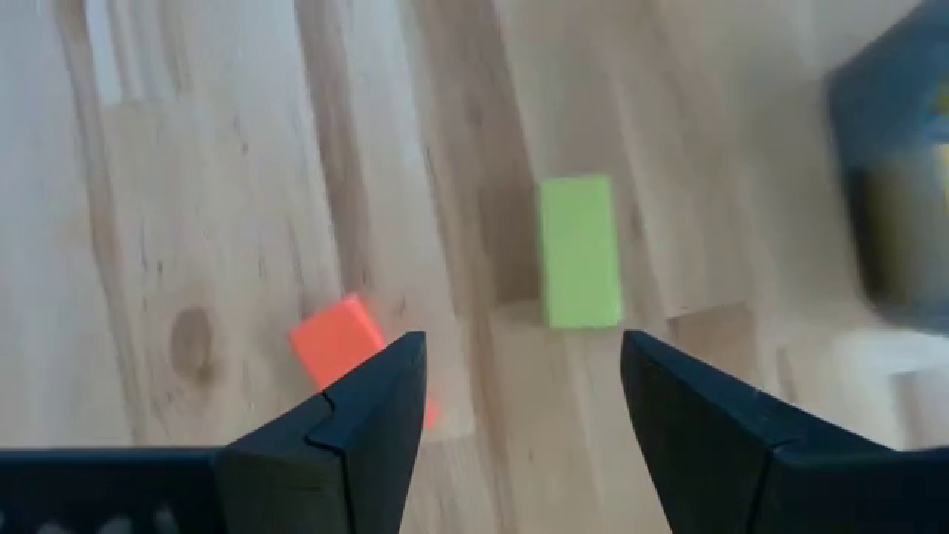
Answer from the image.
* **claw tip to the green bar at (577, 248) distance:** 9cm.
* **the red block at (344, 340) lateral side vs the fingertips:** Left.
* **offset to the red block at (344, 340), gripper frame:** 6cm left, then 4cm down, then 7cm forward.
